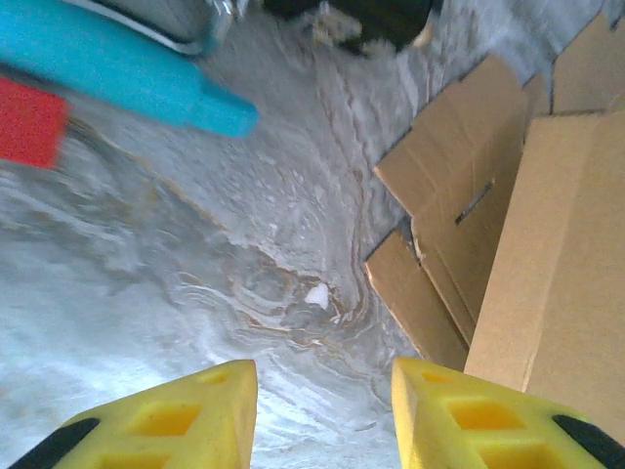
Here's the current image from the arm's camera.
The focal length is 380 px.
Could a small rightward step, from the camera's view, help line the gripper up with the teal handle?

no

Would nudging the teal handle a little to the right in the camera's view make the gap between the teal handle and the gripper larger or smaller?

smaller

